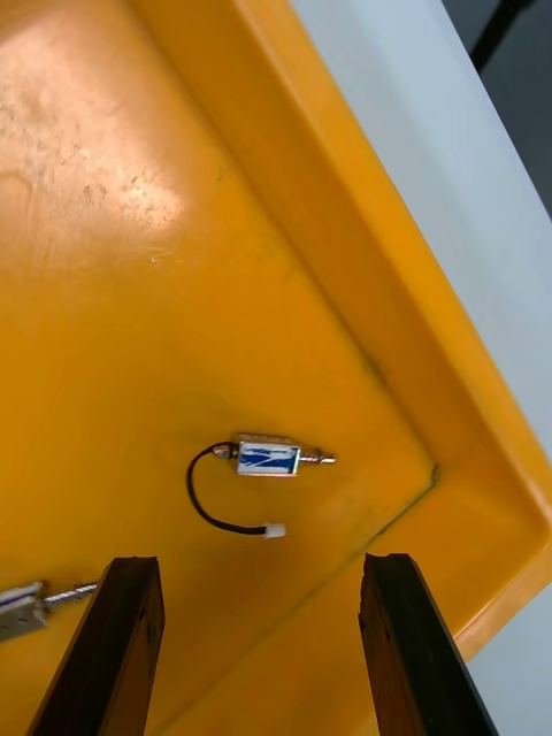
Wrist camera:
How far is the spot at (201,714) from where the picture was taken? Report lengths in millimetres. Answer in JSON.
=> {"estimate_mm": 221}
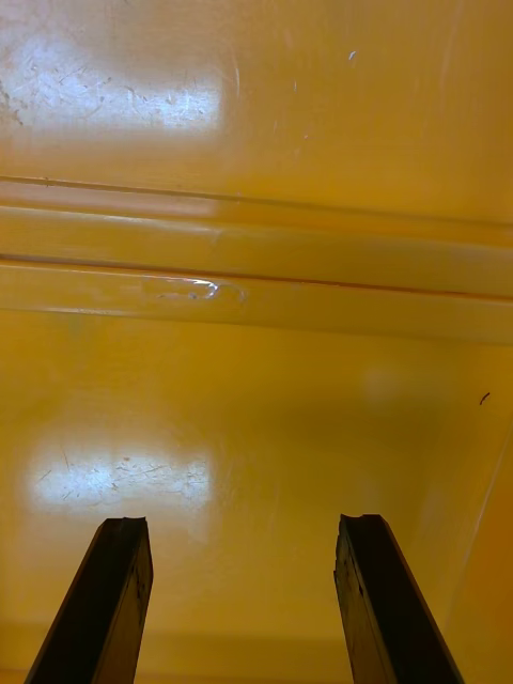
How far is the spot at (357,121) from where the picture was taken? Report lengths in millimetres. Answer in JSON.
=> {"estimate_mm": 171}
